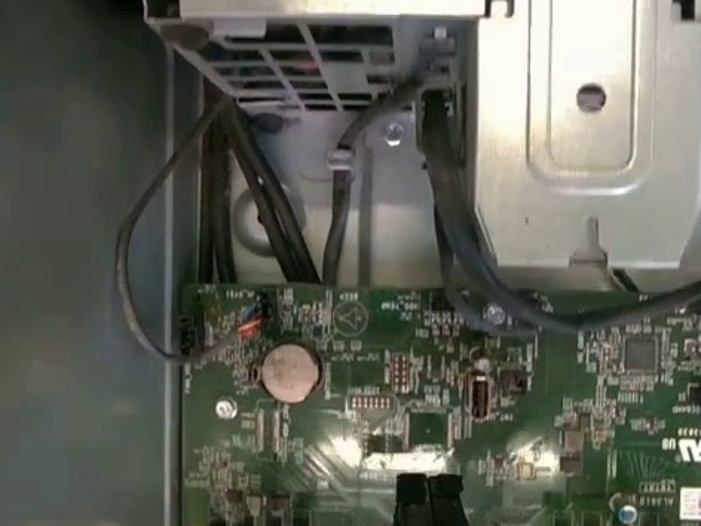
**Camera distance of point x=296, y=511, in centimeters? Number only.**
21.2

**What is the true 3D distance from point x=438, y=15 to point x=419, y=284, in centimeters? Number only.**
11.1

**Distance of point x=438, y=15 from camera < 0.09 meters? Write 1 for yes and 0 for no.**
0

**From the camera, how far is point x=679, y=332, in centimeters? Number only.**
19.8

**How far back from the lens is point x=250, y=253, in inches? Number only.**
9.0

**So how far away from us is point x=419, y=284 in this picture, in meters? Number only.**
0.219

